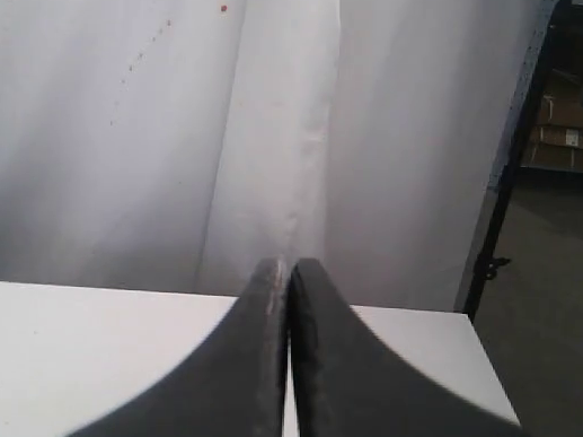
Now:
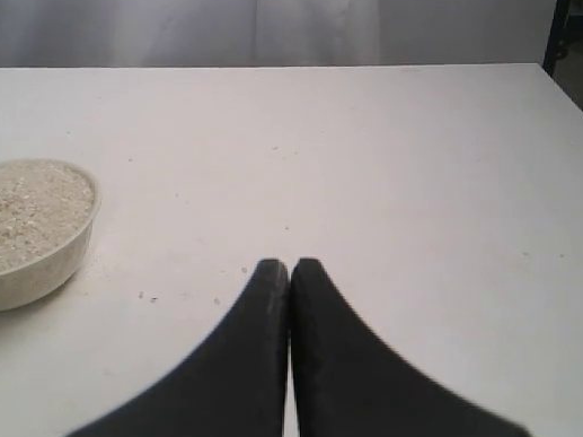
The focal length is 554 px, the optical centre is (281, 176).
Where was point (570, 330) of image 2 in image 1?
out of view
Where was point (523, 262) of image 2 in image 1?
out of view
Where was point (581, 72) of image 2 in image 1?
[515, 225]
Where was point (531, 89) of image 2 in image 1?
[460, 355]
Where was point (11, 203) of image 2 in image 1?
out of view
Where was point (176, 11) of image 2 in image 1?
[129, 220]
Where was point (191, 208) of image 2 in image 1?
out of view
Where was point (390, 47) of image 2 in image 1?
[333, 266]
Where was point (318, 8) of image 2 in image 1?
[267, 229]
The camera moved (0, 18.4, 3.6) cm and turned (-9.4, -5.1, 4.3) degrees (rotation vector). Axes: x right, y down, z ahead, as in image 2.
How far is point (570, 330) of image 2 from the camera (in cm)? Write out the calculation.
Same point in image 1: out of view, so can't triangulate
Depth ≈ 34.5 cm
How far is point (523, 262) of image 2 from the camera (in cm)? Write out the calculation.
Same point in image 1: out of view, so can't triangulate
Depth ≈ 39.6 cm
